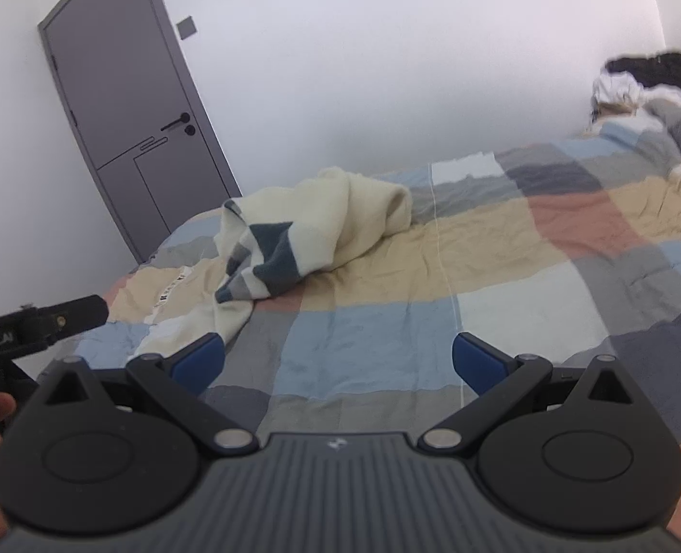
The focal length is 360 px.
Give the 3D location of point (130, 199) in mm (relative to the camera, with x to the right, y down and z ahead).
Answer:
(-1170, -414, 1713)

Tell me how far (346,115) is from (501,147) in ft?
2.03

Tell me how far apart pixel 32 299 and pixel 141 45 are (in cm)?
133.6

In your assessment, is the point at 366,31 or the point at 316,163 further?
the point at 316,163

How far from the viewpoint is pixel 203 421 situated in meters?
0.06

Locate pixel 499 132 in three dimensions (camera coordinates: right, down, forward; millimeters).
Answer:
(608, -542, 1191)

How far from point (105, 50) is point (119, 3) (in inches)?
10.22

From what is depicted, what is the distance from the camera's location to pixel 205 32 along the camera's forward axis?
1156 millimetres

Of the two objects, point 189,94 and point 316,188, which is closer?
point 316,188

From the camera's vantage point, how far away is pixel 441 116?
120.8 cm

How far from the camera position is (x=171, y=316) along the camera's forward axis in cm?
70.7

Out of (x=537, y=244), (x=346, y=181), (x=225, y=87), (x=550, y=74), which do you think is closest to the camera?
(x=537, y=244)

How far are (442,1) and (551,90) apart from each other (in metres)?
0.53

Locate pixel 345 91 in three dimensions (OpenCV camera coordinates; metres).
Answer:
(0.018, -0.695, 1.223)

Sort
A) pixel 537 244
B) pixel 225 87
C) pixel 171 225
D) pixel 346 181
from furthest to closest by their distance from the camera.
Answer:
pixel 171 225 → pixel 225 87 → pixel 346 181 → pixel 537 244

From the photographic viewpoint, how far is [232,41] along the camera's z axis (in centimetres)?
116.8

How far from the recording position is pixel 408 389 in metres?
0.40

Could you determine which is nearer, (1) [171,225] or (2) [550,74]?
(2) [550,74]

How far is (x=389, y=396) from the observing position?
40.0cm

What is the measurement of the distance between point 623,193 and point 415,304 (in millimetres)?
469

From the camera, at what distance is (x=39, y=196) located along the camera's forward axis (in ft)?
4.42

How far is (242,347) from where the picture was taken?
1.834 ft

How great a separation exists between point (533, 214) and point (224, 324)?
0.57 m
